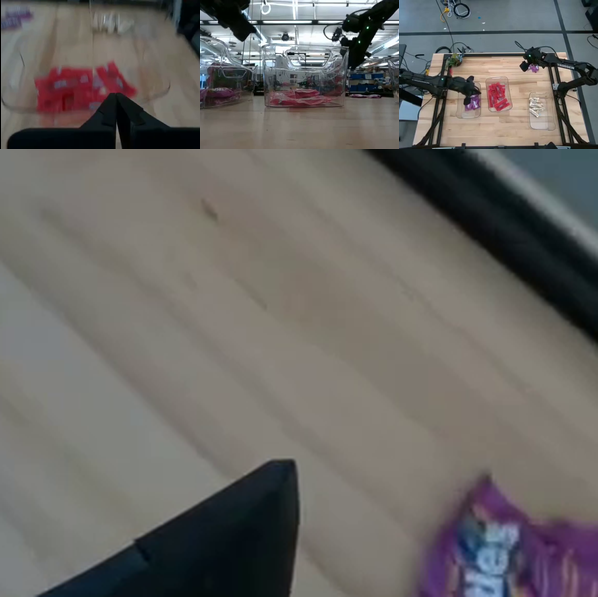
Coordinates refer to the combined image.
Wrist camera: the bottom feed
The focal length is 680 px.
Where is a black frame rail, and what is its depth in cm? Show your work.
Location: (563, 257)
Edge pixels: (521, 277), (561, 229)
Span in pixels = √((561 - 521)² + (277 - 229)²) = 62 px
True span ≈ 2.3 cm
Depth = focal length · true span / span in pixels = 680 · 2.3 / 62 = 25.2 cm
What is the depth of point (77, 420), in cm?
22.3
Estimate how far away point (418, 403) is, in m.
0.244
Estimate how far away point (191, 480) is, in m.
0.223
